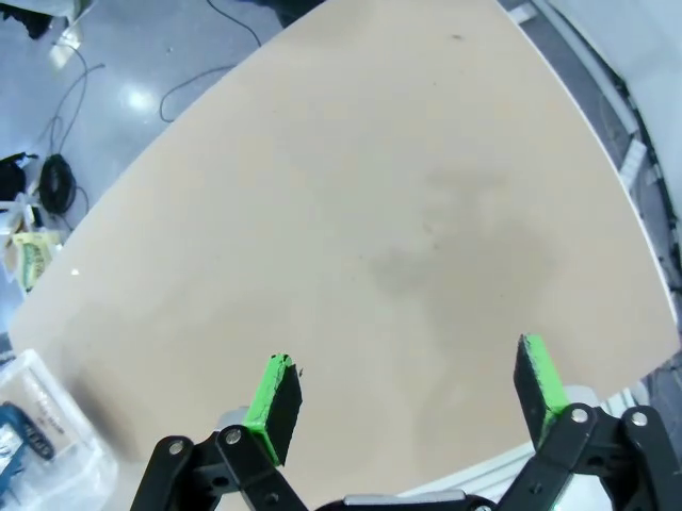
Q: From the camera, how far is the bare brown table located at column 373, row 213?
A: 44.0 cm.
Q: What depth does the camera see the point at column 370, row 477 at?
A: About 44.4 cm.
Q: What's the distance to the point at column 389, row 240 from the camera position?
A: Somewhere near 43.5 cm.
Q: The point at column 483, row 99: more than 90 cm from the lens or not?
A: Nope
